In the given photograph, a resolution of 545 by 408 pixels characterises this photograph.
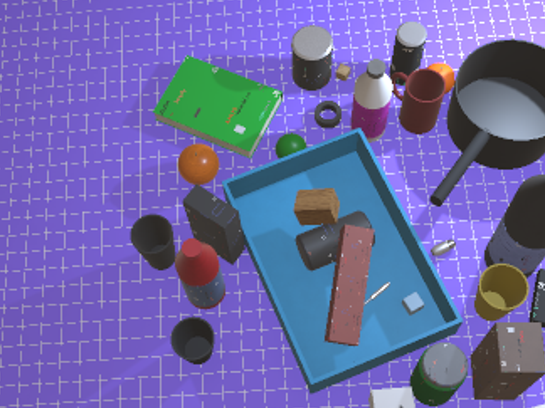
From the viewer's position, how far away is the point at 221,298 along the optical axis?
1.418 meters

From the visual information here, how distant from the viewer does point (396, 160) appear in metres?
1.531

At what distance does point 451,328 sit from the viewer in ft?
4.402

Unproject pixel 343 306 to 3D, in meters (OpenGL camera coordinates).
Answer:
(0.113, -0.163, -1.338)

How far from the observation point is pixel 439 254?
4.726 ft

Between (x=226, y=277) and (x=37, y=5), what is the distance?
2.322 feet

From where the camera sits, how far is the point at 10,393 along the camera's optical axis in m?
1.379

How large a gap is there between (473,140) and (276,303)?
0.424m

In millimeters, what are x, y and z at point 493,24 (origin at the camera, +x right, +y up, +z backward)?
(423, 344, -1643)

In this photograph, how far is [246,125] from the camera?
153.9cm

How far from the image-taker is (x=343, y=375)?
4.369ft

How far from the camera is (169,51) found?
5.399 ft

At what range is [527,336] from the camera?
1.190 m

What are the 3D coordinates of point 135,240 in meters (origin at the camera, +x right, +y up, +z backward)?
(-0.227, -0.061, -1.388)
